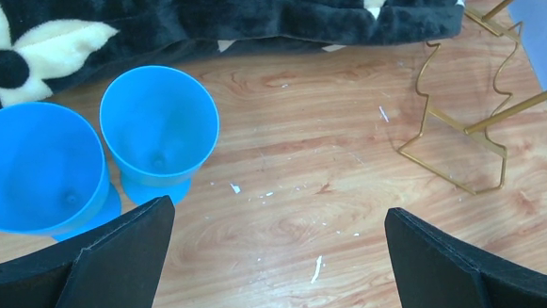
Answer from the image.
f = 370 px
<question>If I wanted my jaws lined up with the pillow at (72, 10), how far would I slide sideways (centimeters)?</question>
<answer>left: 16.1 centimeters</answer>
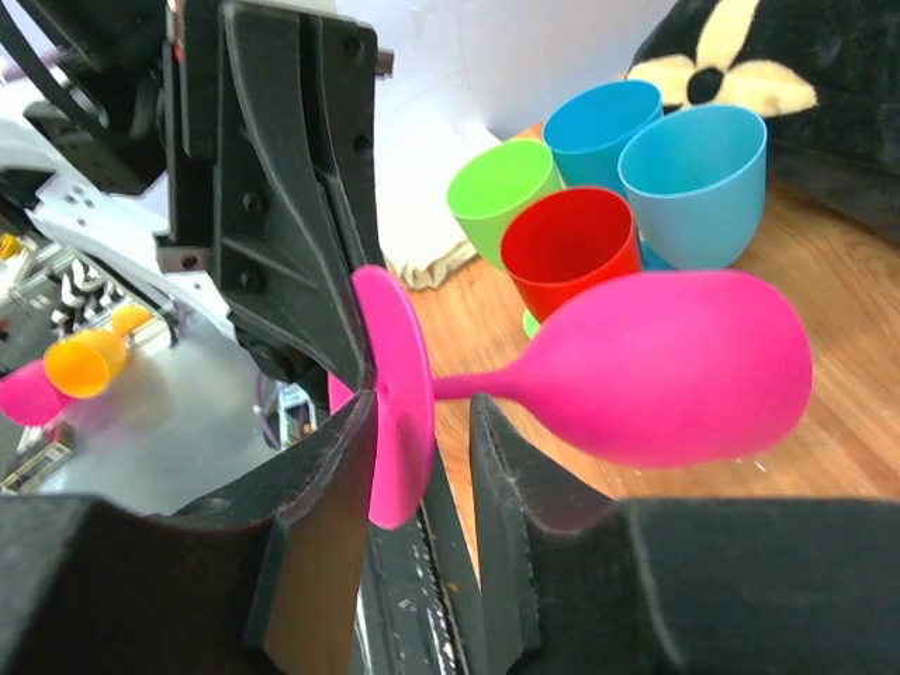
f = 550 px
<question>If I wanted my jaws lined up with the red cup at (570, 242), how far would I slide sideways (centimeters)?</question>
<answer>right: 9.2 centimeters</answer>
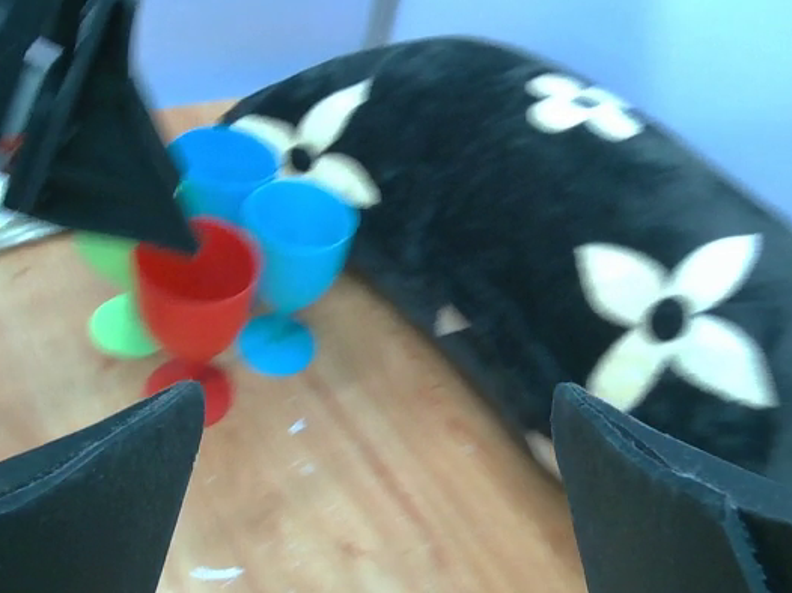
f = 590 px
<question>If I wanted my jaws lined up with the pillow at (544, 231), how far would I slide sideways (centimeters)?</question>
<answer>right: 11.9 centimeters</answer>
